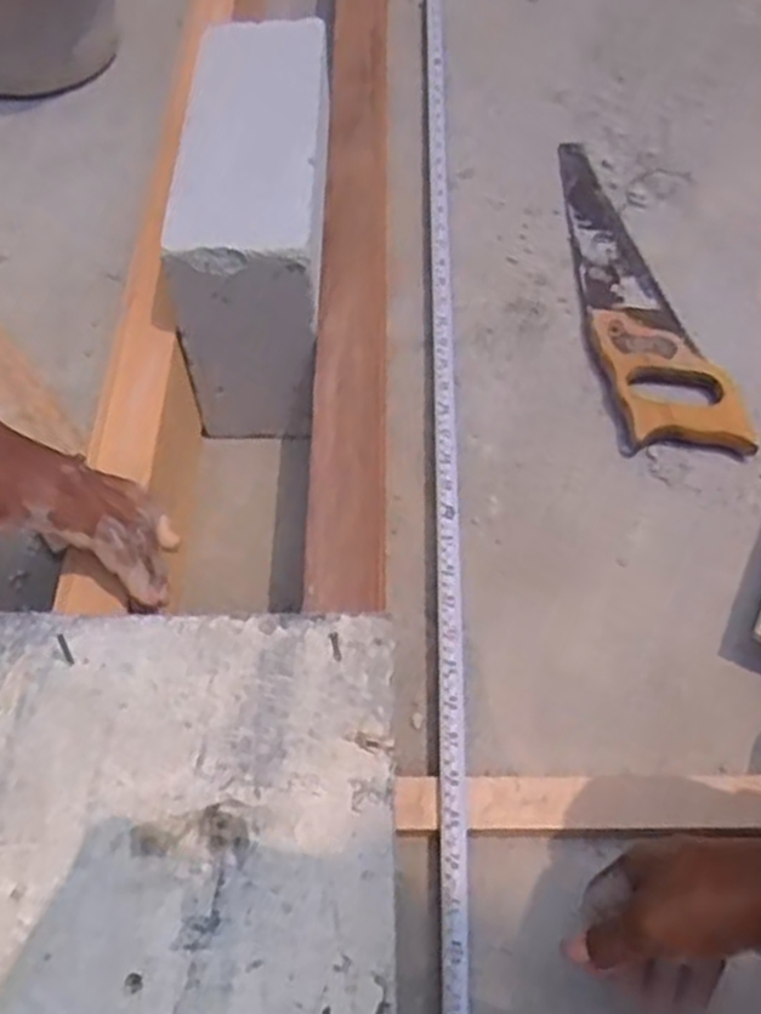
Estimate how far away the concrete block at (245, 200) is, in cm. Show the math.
Opposite edges: (256, 21), (232, 438)
Actual size ≈ 33.8 cm
Apparent size = √((256 − 232)² + (438 − 21)²) = 418 px
Focal length ≈ 950 px
Depth = focal length × actual size / apparent size = 950 × 33.8 / 418 = 76.8 cm
